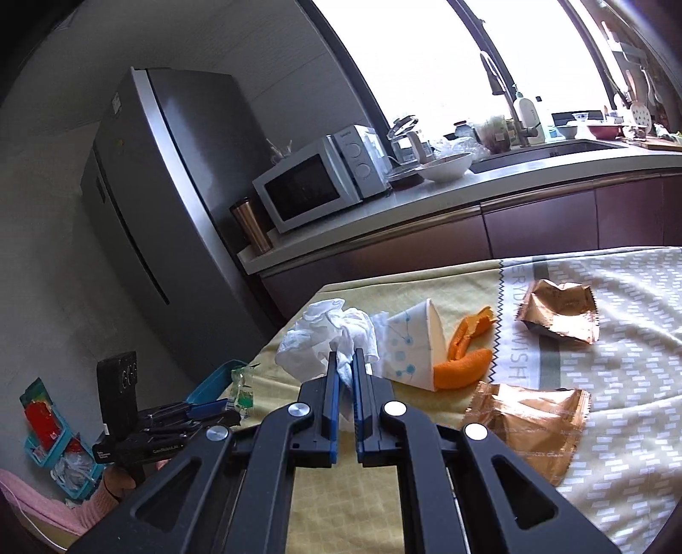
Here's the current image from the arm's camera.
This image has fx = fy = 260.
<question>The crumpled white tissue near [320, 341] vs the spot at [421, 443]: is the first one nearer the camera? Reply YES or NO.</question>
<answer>NO</answer>
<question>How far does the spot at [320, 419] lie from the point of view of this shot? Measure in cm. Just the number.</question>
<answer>8</answer>
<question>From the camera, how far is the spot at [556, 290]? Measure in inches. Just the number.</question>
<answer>9</answer>
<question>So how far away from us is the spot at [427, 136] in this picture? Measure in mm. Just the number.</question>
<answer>906</answer>
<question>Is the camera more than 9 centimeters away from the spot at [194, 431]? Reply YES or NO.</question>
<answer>YES</answer>
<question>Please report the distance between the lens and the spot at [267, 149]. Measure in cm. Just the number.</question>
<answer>110</answer>
